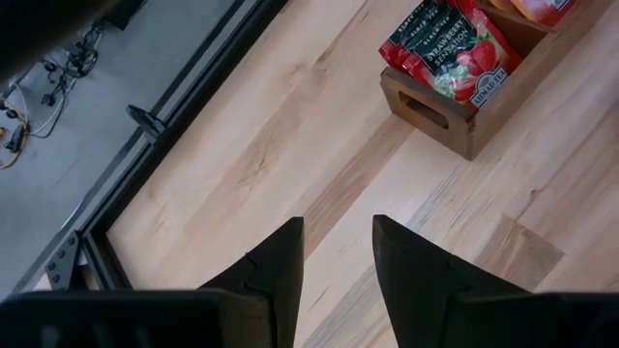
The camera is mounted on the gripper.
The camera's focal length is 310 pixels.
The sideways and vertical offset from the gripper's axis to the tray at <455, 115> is 76 mm right and 26 mm up.
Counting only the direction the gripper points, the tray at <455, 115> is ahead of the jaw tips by 93 mm.
